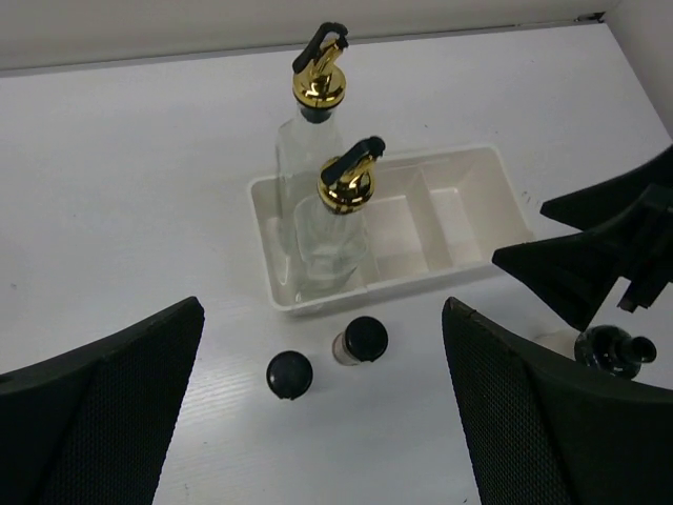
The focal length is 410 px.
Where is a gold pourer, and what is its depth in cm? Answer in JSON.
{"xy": [319, 83], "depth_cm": 26.2}
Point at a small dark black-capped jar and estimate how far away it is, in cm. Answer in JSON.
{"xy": [363, 342], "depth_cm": 37.6}
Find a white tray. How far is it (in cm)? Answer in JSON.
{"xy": [466, 218], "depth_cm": 55.0}
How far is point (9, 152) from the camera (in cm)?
49.2
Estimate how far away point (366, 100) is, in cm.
59.1
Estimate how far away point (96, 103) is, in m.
0.530
